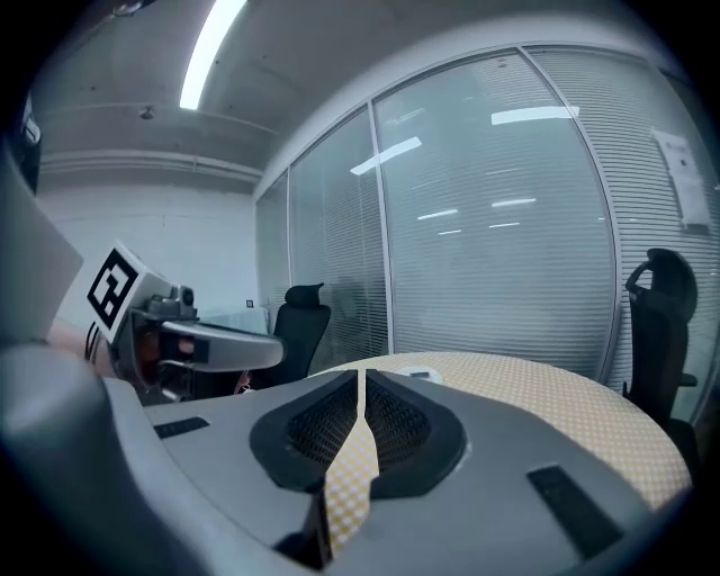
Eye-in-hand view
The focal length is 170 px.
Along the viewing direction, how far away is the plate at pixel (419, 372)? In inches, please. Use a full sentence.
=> The distance between the lens and the plate at pixel (419, 372) is 19.3 in.
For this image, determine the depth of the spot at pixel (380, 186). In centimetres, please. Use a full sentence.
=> The depth of the spot at pixel (380, 186) is 88.3 cm.
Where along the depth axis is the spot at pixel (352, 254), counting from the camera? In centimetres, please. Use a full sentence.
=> The spot at pixel (352, 254) appears at a camera distance of 107.7 cm.
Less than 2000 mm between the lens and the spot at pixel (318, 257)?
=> yes
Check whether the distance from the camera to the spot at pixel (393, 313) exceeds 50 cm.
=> yes
